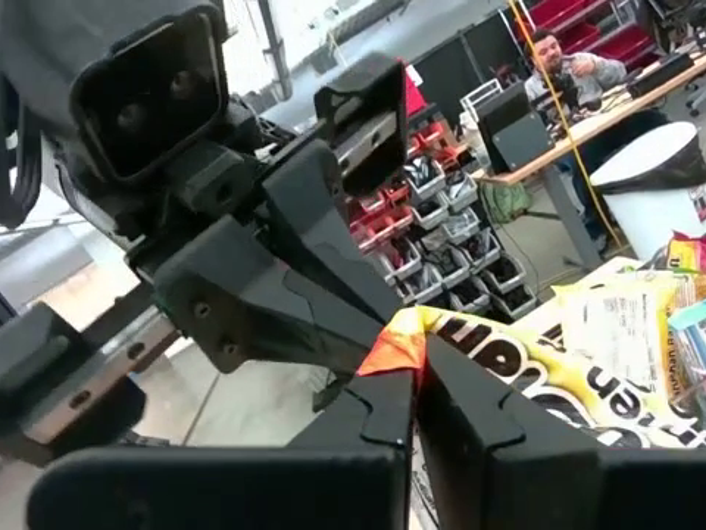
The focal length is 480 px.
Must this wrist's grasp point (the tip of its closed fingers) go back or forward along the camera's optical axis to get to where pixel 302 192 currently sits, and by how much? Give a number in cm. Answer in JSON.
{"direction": "forward", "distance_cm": 4.9}

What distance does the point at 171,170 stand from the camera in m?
0.161

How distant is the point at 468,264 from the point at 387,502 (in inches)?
90.15

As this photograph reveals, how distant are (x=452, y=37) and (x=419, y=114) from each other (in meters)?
2.800

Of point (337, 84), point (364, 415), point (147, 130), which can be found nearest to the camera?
point (364, 415)

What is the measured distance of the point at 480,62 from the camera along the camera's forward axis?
455.2 centimetres

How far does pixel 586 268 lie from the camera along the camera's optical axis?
2.668 m

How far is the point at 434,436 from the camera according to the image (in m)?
0.084

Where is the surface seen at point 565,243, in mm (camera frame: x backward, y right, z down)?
(-3105, 1406, -140)

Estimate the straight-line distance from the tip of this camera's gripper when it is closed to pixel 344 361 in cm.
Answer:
4.0

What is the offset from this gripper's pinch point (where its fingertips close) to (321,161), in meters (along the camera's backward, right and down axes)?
(-0.053, -0.024, -0.054)

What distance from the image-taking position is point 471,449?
6.4 centimetres

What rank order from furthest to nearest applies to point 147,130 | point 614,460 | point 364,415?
point 147,130 > point 364,415 > point 614,460

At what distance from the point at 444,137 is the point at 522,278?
2.598ft

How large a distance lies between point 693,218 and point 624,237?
33.3 cm

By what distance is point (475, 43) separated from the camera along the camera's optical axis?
178.30 inches

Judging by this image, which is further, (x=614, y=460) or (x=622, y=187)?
(x=622, y=187)

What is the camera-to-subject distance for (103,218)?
168 millimetres

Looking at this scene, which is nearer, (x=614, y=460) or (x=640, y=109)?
(x=614, y=460)

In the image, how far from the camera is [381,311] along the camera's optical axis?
0.141 m

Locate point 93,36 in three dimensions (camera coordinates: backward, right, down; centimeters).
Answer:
(-12.9, -7.0, -6.2)

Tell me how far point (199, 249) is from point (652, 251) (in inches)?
91.88

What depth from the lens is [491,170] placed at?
238.6 cm

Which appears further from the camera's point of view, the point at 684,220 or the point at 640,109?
the point at 640,109

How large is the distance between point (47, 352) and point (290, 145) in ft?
0.334

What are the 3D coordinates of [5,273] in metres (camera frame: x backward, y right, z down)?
(-4.418, -3.211, 0.076)

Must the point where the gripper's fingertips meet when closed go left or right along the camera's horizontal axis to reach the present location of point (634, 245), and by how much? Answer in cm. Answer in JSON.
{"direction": "right", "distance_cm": 125.7}
